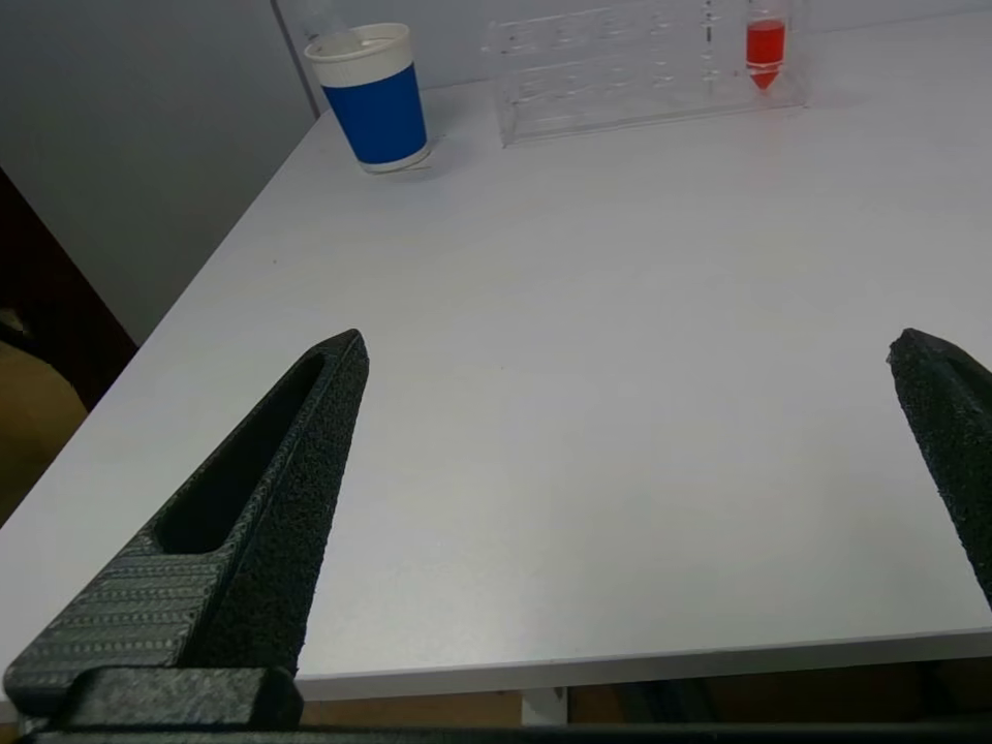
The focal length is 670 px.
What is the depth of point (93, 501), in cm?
30.1
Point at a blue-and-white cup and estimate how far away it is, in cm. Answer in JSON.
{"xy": [362, 58], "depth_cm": 46.7}
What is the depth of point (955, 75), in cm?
51.8
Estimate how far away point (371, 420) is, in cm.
31.4
